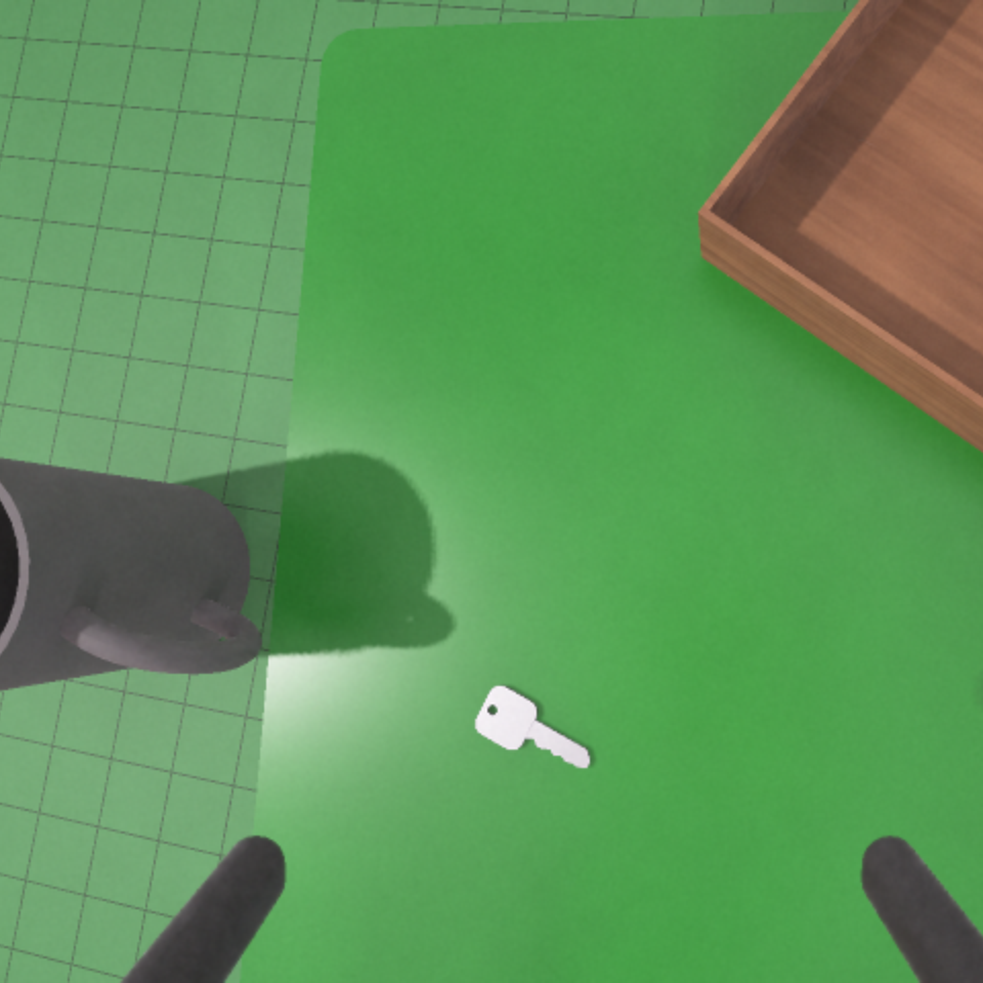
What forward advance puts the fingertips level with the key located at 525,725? Depth-wise, along the approach, the key located at 525,725 lies in front of the fingers by 175 millimeters.
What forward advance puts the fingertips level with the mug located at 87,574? Depth-wise, along the approach, the mug located at 87,574 lies in front of the fingers by 121 millimeters.
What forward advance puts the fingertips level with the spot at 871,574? Depth-wise, along the approach, the spot at 871,574 lies in front of the fingers by 166 millimeters.
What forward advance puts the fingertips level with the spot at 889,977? Depth-wise, along the approach, the spot at 889,977 lies in front of the fingers by 144 millimeters.
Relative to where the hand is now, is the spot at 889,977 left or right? To reach the spot at 889,977, the hand has to go right.
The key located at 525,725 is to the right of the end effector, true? no
